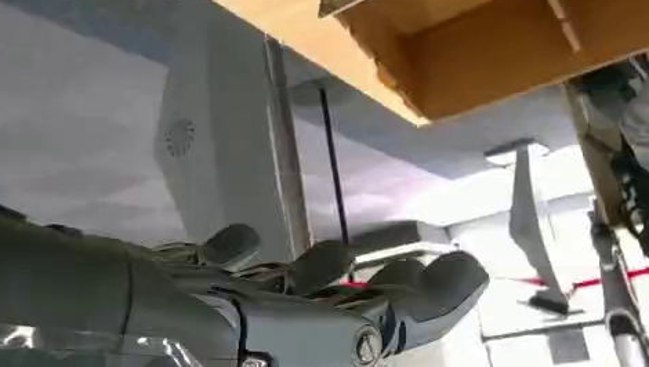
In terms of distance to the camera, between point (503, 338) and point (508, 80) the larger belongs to point (503, 338).
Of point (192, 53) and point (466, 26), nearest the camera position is point (466, 26).
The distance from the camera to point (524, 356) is 5.872 m.
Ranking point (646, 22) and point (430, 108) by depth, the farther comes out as point (430, 108).
